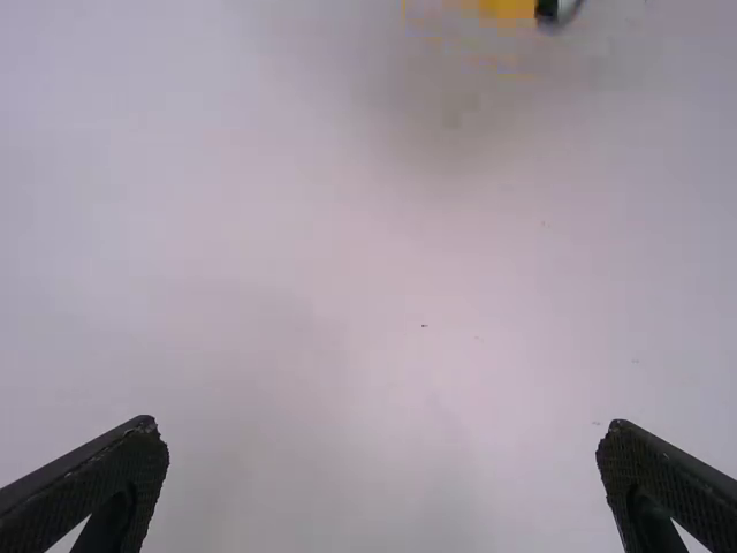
Input: Which of the two, pixel (476, 322) or pixel (670, 134), is further from the camera? Format: JSON
Output: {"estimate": "pixel (670, 134)"}
Input: Depth reading at pixel (403, 378), in centimeters? Format: JSON
Output: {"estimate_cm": 17.5}
Input: What is the direct line distance between pixel (491, 456) and pixel (502, 516), in centimeters? Format: JSON
Output: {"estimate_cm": 2.0}
Input: Where along the depth axis is pixel (502, 516), counting from the camera, in centimeters? Format: JSON
Output: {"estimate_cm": 15.8}
Input: How far would I have to move to get from pixel (403, 378) to pixel (402, 429) in a straight line, in centimeters? Format: JSON
Output: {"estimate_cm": 1.9}
Input: What's the distance from my viewpoint to pixel (491, 456), in centimeters? Format: JSON
Output: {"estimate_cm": 16.6}
Input: How far is pixel (213, 399) from where the picture was taken, in centimeters? Format: JSON
Output: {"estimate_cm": 17.0}
